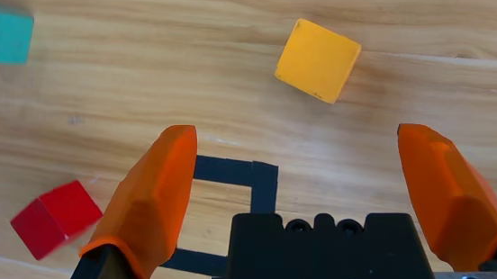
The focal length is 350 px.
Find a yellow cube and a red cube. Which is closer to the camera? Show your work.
Yellow cube: at (318, 60), depth ≈ 20.5 cm
Red cube: at (56, 218), depth ≈ 27.0 cm
Comparison: 20.5 < 27.0
Answer: yellow cube
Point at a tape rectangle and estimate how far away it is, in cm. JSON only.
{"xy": [264, 183], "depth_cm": 26.7}
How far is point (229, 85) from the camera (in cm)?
26.2
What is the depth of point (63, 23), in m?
0.287
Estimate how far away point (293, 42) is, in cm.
20.7
